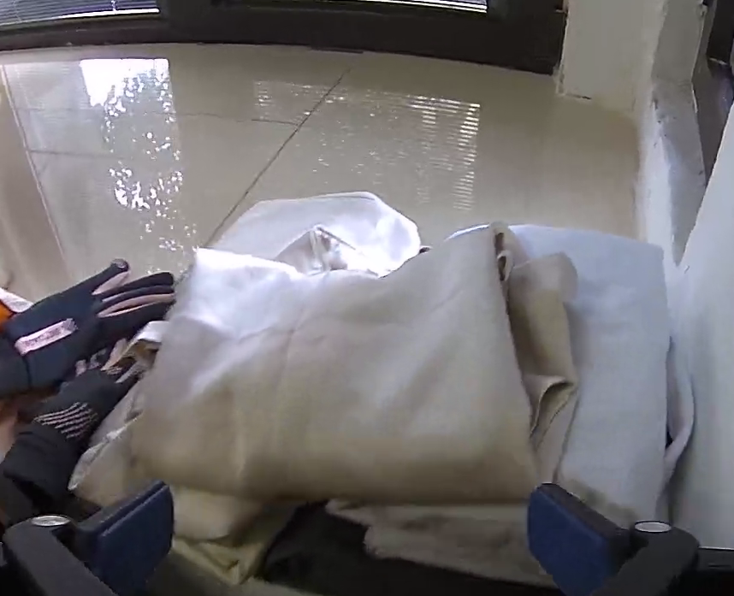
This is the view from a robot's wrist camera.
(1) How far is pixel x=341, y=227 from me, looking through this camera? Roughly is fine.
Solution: 21 inches.
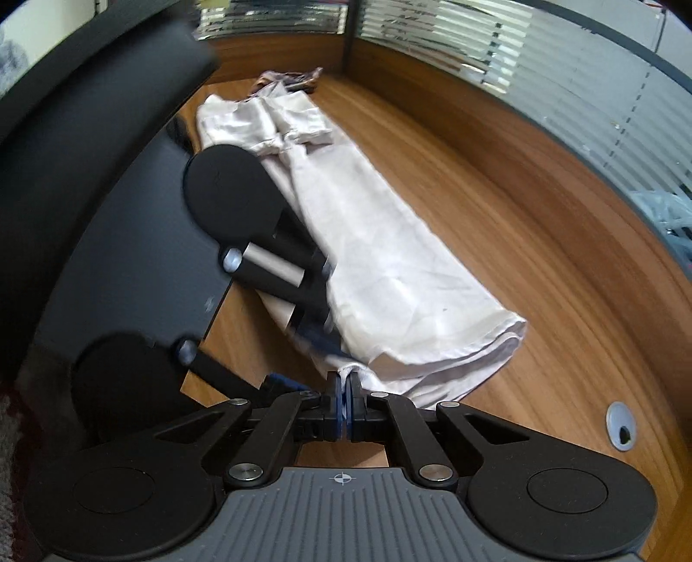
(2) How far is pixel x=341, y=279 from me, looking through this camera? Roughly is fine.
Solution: 12 inches.
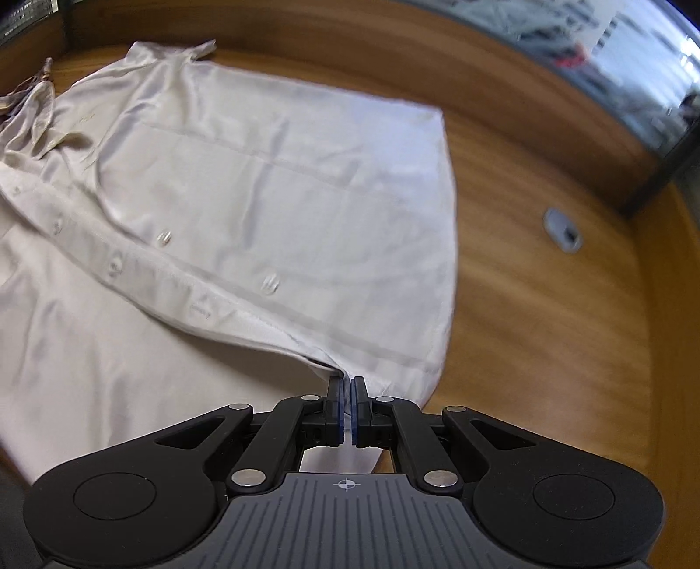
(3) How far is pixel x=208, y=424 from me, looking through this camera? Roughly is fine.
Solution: 3 inches.
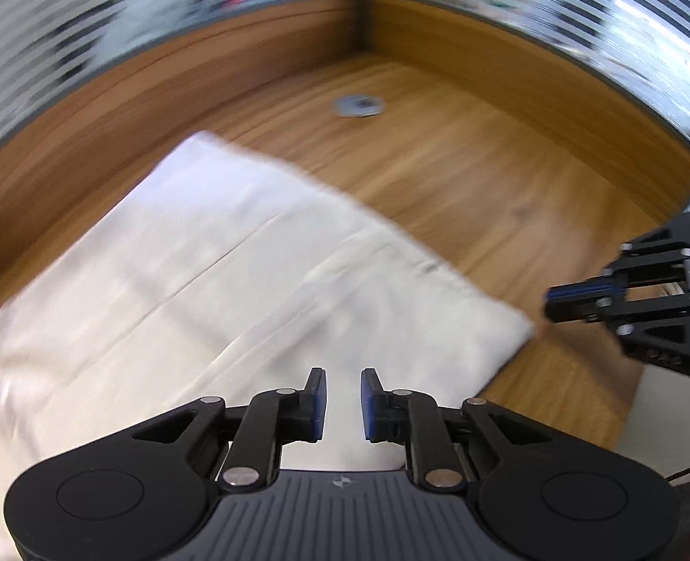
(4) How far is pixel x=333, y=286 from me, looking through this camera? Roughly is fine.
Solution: 10 inches.
